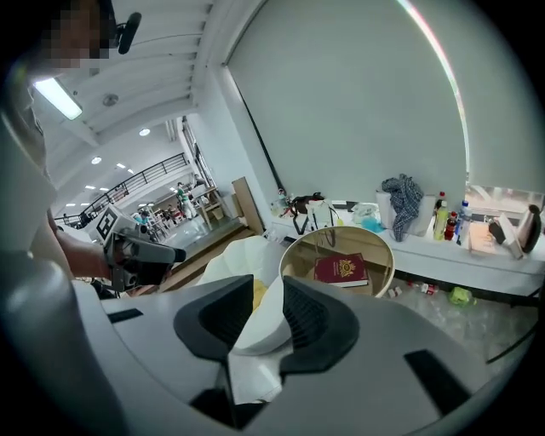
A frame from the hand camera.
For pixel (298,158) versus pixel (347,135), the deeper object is pixel (298,158).
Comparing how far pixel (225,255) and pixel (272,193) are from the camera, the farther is pixel (272,193).
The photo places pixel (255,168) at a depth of 1.57 m.
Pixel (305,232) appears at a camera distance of 1.25 m.
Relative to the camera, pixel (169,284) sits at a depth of 1.55 m.
